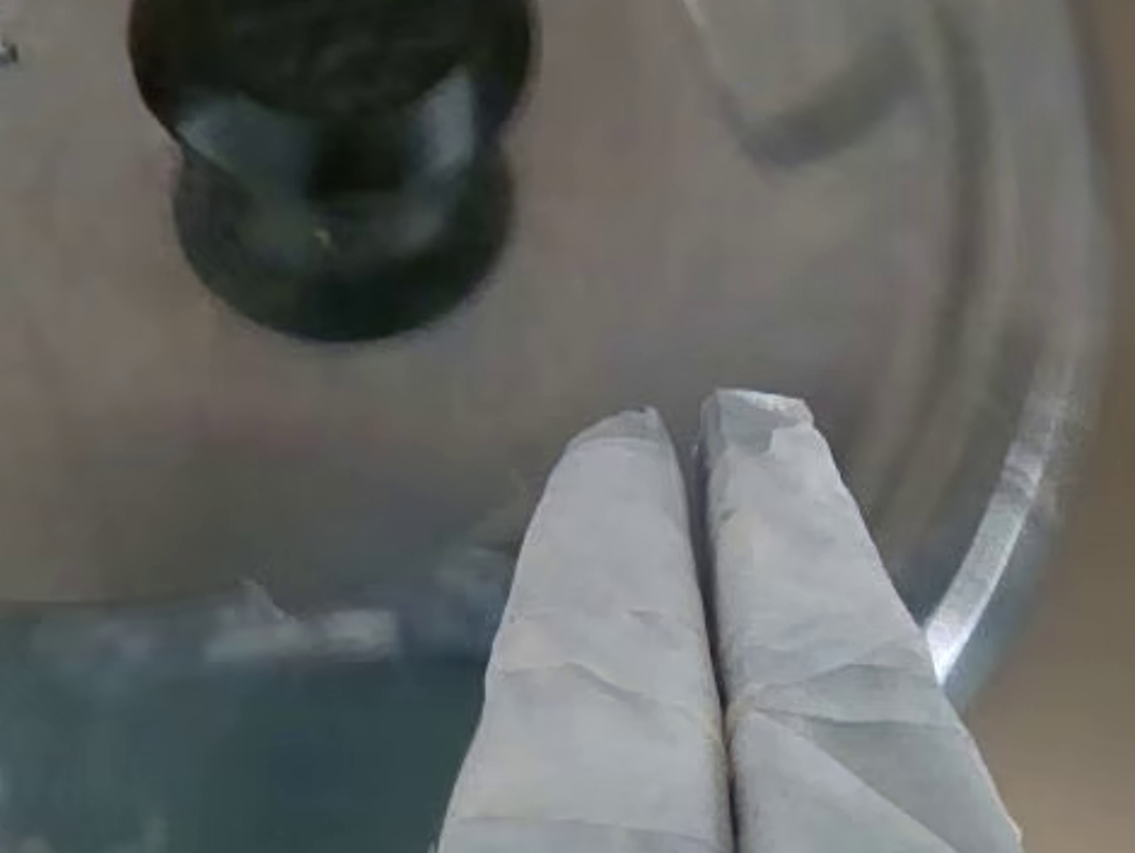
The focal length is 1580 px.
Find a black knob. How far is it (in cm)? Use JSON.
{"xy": [334, 3], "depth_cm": 17.7}
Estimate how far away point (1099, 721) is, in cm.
17.2
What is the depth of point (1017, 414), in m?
0.187
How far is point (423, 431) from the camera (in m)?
0.187
